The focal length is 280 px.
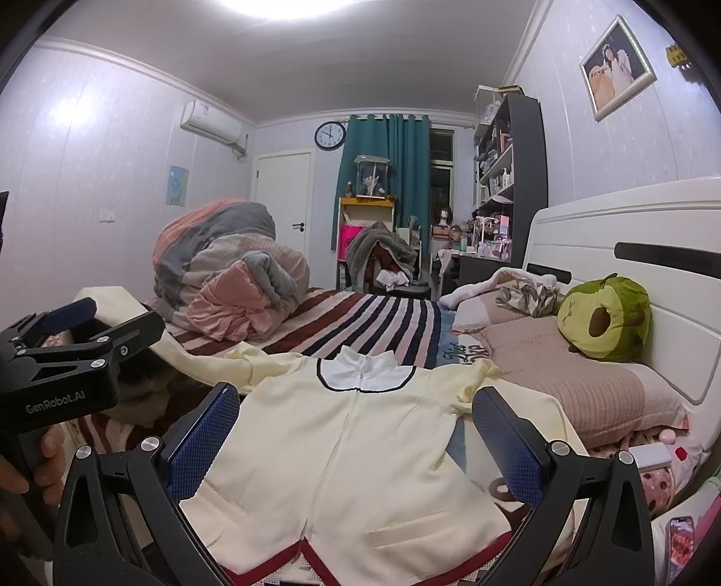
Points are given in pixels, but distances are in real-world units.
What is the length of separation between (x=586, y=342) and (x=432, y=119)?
3.400 metres

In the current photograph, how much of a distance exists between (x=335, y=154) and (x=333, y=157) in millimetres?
48

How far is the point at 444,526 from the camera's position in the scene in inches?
9.78

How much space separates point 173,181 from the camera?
7.424ft

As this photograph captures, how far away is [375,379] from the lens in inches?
24.75

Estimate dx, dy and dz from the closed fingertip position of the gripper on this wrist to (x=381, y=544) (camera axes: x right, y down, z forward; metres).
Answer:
(0.031, 0.244, 0.109)

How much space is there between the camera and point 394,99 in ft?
8.768

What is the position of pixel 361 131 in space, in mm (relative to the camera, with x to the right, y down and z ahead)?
(95, -2234, 3019)

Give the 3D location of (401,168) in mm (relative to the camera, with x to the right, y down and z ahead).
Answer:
(573, -1654, 2990)

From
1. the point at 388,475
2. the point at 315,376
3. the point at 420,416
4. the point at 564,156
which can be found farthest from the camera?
the point at 564,156

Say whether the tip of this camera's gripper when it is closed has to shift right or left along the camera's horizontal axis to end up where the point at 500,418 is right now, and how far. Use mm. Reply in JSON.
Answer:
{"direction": "right", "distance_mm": 58}

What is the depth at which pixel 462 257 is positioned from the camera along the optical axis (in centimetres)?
166.5

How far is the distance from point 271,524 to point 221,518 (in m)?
0.066

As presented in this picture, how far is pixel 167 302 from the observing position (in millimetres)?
893

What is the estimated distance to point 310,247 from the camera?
140.43 inches

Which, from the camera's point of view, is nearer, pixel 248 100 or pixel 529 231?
pixel 529 231

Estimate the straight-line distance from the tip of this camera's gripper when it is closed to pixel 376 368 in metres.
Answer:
0.554

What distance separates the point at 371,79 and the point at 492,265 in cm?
244.7

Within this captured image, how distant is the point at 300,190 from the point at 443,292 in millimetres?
2271

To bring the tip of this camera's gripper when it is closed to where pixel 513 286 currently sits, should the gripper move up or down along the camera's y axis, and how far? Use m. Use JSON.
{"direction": "up", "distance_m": 0.123}

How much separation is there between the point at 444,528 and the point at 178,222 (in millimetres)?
1312

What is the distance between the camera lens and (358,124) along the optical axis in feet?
9.887

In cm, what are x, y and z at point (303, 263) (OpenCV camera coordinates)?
(-20.3, -17.5, 109.4)

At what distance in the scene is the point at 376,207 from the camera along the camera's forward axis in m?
3.117

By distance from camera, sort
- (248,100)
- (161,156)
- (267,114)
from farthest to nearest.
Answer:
1. (267,114)
2. (248,100)
3. (161,156)

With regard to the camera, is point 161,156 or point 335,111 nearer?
point 161,156

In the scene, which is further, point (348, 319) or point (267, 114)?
point (267, 114)
